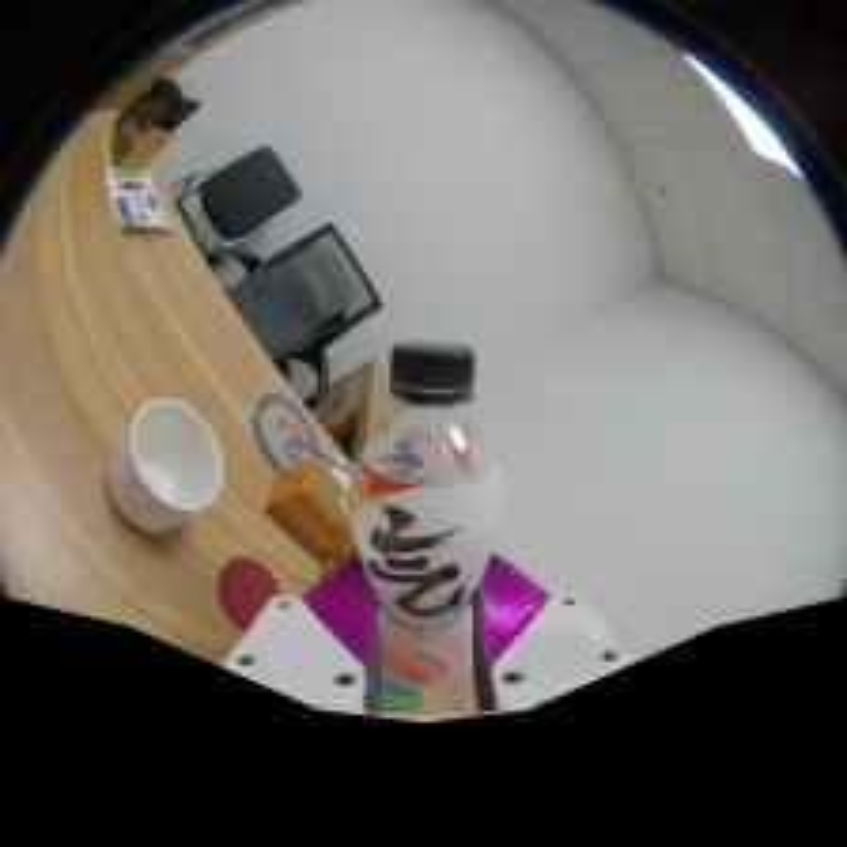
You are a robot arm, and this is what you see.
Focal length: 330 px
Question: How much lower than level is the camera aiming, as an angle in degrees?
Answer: around 10 degrees

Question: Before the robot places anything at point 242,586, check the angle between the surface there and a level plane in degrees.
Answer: around 3 degrees

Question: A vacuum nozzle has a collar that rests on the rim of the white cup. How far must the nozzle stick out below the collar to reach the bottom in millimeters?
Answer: around 78 mm

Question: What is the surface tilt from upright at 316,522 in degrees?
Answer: around 3 degrees

